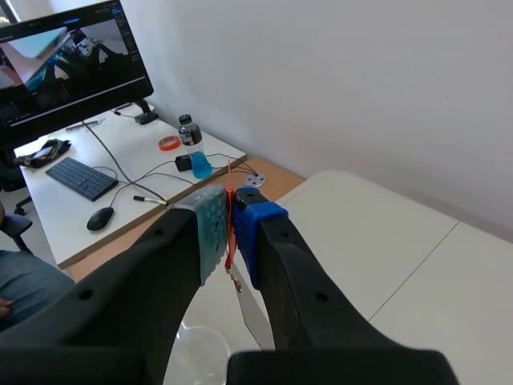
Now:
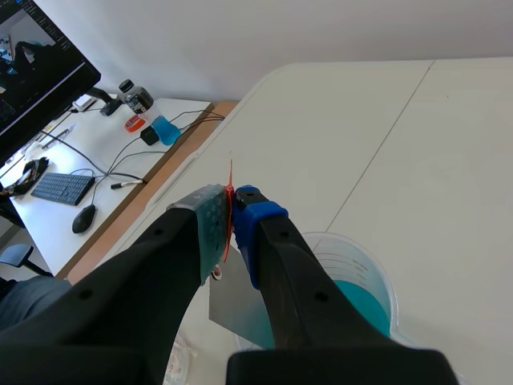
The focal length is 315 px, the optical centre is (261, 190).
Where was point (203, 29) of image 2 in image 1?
[268, 100]
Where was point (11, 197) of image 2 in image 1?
[22, 167]
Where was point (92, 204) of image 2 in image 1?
[111, 207]
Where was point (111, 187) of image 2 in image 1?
[134, 197]
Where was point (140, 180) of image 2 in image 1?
[164, 201]
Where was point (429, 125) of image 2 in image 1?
[446, 271]
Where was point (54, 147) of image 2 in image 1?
[78, 132]
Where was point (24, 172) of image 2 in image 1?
[43, 148]
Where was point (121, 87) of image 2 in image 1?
[181, 120]
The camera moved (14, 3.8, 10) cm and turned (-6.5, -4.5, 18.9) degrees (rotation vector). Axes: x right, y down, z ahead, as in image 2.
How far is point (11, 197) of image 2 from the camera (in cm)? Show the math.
Same point in image 1: (22, 167)
Lens distortion: small
Without the rotation = (22, 167) rotated by (6.5, 4.5, -18.9) degrees = (58, 205)
Shift in x = 58 − 11 = 47 px
Pixels from centre = 58 − 261 = -203 px
Depth = (focal length × move right − pixels from centre × move ahead) ÷ shift = (315 × 14 − (-203) × 10) ÷ 47 = (4410 − (-2030)) ÷ 47 = 6440 ÷ 47 = 137.0 cm
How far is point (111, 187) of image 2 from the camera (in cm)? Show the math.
Same point in image 1: (134, 197)
Lens distortion: small
Without the rotation = (134, 197) rotated by (6.5, 4.5, -18.9) degrees = (165, 198)
Shift in x = 165 − 111 = 54 px
Pixels from centre = 165 − 261 = -96 px
Depth = (focal length × move right − pixels from centre × move ahead) ÷ shift = (315 × 14 − (-96) × 10) ÷ 54 = (4410 − (-960)) ÷ 54 = 5370 ÷ 54 = 99.4 cm
